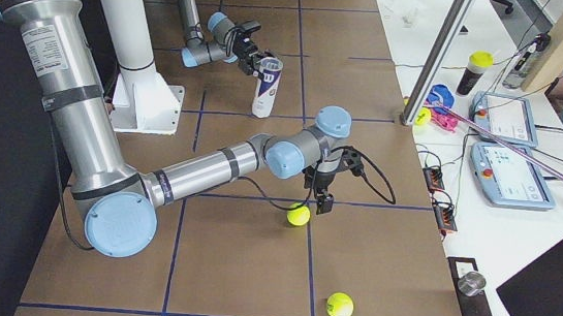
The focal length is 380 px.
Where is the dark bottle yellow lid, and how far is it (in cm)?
(479, 60), 156.0 cm
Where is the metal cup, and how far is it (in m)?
(469, 284), 1.079 m
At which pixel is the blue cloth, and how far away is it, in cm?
(440, 97), 167.1 cm
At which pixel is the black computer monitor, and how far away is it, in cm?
(536, 298), 88.6 cm
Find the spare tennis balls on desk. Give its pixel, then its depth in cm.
(423, 118), 155.3 cm
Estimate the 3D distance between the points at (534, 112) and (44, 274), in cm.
197.4
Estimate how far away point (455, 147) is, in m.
1.517
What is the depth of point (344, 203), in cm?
123.0
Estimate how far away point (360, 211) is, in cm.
121.8
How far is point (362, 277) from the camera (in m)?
1.085
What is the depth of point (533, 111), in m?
1.614
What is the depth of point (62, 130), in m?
0.606
